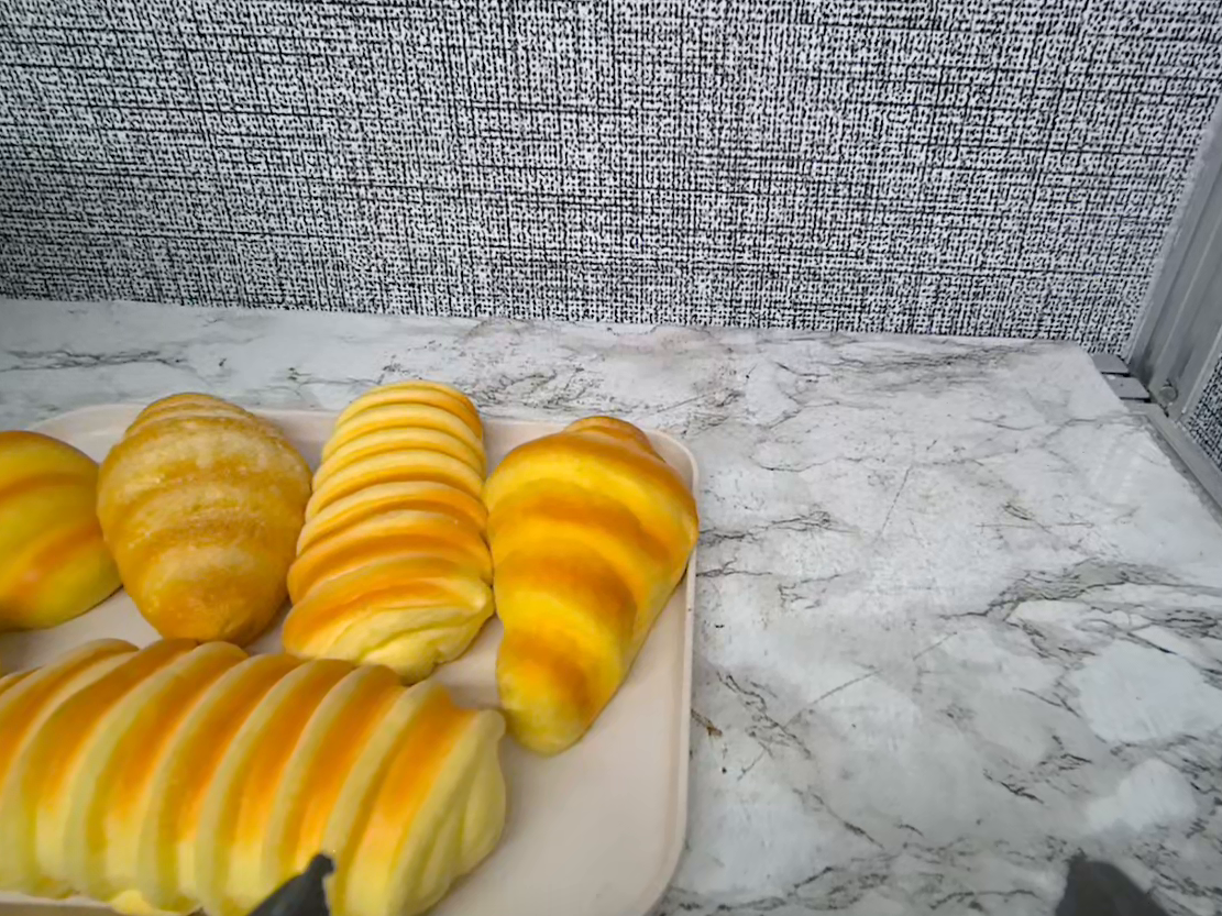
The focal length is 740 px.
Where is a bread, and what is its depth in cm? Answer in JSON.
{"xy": [595, 527], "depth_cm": 24.8}
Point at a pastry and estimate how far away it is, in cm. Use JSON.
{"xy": [389, 572], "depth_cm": 23.7}
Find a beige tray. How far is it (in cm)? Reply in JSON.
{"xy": [565, 889], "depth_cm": 20.0}
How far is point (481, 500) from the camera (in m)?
0.279
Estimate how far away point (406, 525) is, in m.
0.248
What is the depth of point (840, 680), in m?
0.259
